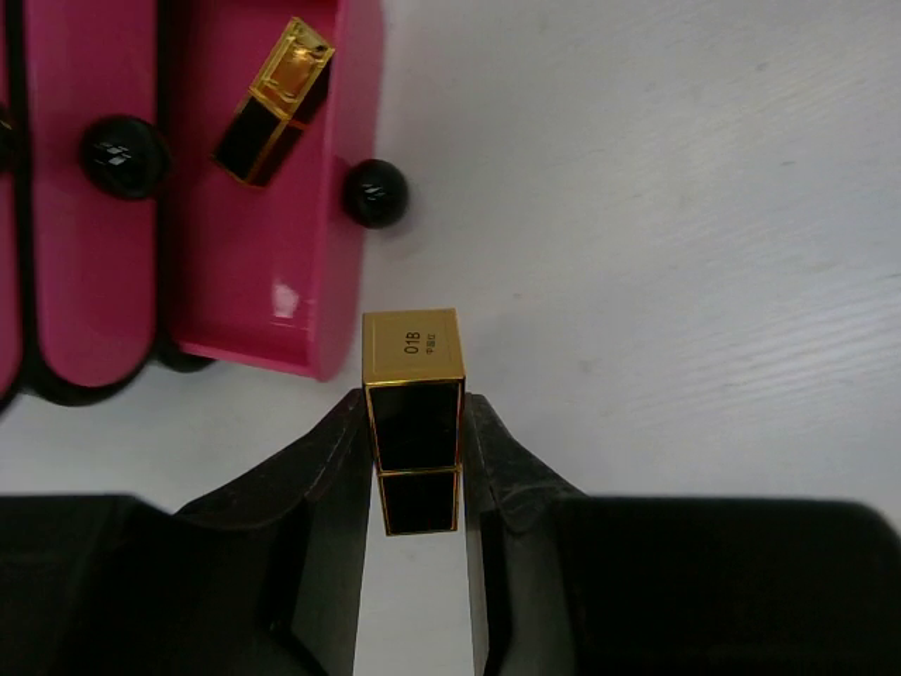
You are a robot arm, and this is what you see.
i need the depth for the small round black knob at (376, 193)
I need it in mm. 239 mm from the camera.
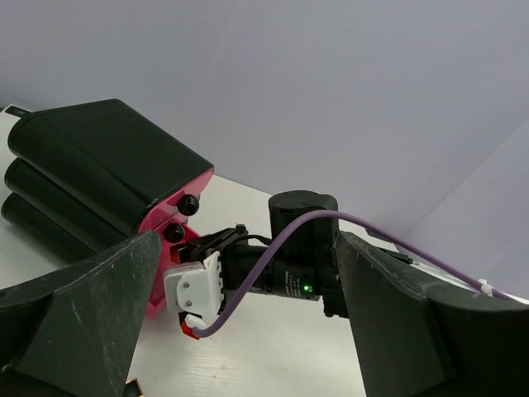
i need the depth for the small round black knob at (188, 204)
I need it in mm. 440 mm from the camera.
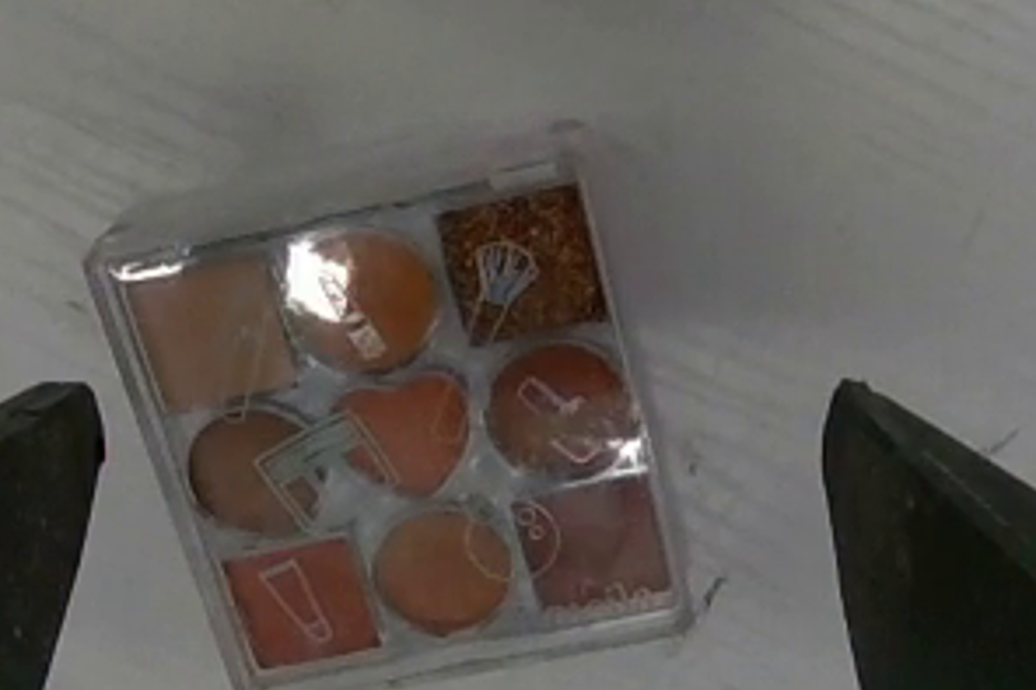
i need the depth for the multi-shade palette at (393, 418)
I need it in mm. 183 mm from the camera.
